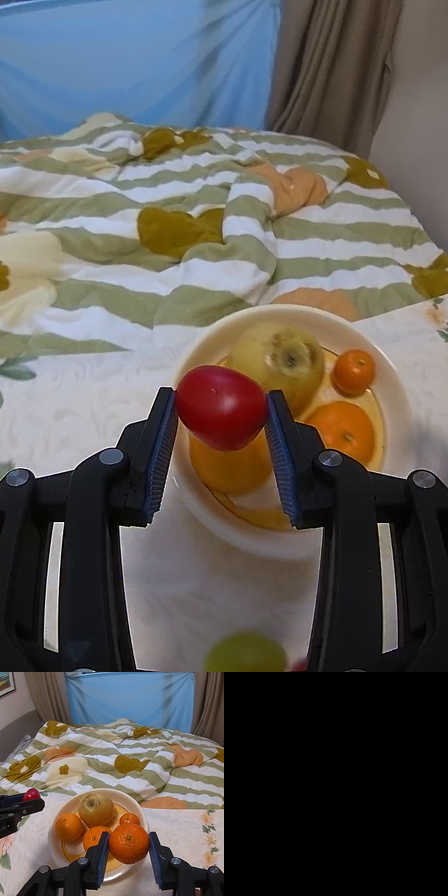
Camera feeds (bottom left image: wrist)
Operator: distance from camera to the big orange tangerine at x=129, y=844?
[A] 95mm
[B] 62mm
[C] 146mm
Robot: A
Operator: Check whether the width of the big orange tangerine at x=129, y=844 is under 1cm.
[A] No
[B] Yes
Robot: A
